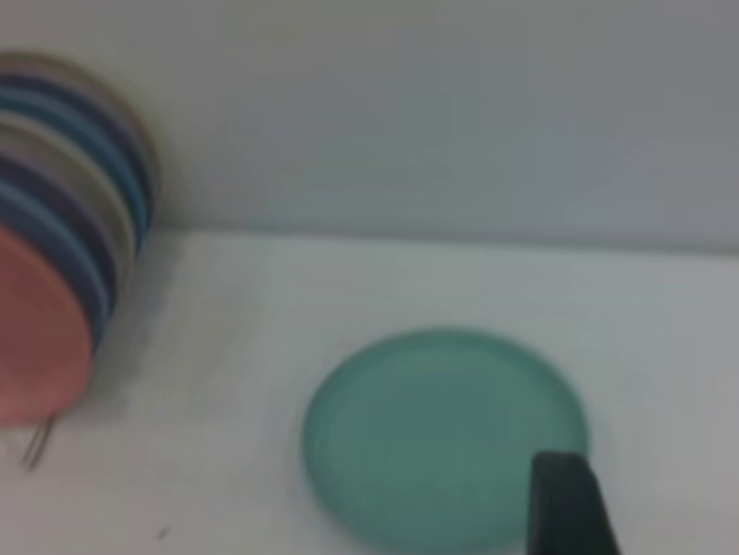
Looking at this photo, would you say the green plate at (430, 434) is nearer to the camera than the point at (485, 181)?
yes
